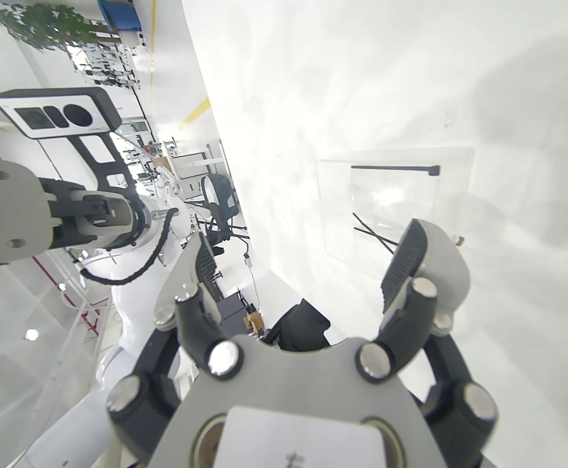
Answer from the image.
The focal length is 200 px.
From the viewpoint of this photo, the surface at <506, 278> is 11.7 cm away.
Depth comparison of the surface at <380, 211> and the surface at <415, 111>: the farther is the surface at <380, 211>.
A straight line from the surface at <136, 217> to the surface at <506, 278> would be 32.9 cm long.
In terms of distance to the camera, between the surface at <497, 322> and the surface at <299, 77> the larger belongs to the surface at <299, 77>.
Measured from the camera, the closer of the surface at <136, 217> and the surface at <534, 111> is the surface at <534, 111>.
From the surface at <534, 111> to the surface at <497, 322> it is 12.5 cm.
